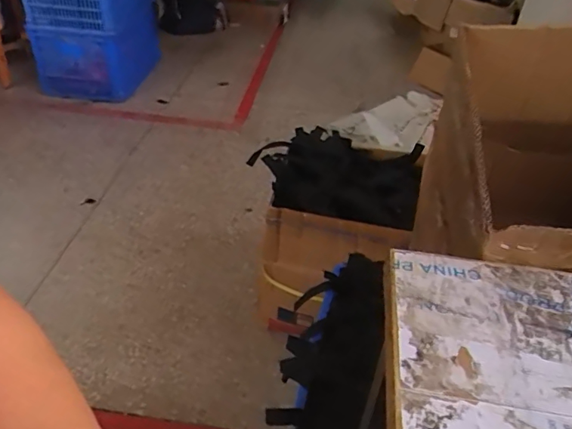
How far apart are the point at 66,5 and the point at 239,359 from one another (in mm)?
1622

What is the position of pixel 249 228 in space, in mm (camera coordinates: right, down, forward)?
(-122, 47, 1694)

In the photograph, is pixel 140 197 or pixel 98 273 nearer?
pixel 98 273

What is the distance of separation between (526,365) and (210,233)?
1302 mm

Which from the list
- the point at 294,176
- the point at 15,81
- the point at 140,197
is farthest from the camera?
the point at 15,81

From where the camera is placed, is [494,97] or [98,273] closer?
[494,97]

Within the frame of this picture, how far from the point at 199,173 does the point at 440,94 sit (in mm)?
1157

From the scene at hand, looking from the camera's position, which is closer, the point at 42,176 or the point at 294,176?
the point at 294,176

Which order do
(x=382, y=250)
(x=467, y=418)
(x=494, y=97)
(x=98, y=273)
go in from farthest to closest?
(x=98, y=273)
(x=382, y=250)
(x=494, y=97)
(x=467, y=418)

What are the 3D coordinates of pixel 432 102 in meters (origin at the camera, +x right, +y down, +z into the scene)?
(0.644, -0.493, 2.213)

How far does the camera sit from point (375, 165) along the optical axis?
1.252 m

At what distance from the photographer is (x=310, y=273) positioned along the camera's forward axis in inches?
44.40

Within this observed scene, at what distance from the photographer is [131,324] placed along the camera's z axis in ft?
4.333

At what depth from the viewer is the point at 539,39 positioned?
25.63 inches

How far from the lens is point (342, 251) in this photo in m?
1.100

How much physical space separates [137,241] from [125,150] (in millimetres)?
463

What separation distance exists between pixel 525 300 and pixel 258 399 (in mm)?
837

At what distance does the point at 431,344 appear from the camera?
401mm

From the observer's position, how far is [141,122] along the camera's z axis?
197.9 centimetres

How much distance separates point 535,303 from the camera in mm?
442

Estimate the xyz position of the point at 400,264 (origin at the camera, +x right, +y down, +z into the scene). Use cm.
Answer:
(10.7, 4.7, 47.3)

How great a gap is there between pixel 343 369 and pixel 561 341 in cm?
50.4

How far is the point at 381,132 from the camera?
2005 mm
